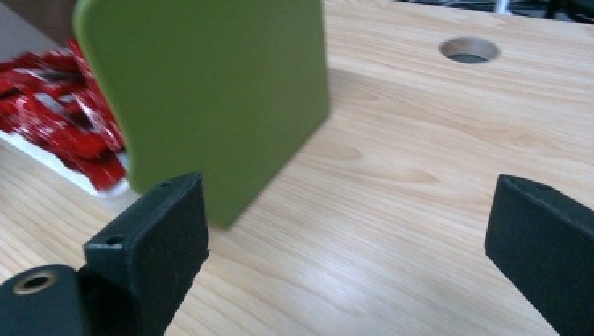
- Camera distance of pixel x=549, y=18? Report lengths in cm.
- 80.9 cm
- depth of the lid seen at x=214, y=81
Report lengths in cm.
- 15.3 cm
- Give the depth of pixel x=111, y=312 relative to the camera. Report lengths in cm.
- 6.4 cm
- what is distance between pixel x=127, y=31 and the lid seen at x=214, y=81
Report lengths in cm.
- 4.3 cm
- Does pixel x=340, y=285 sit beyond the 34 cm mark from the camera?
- no
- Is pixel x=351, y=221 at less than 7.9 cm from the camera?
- no
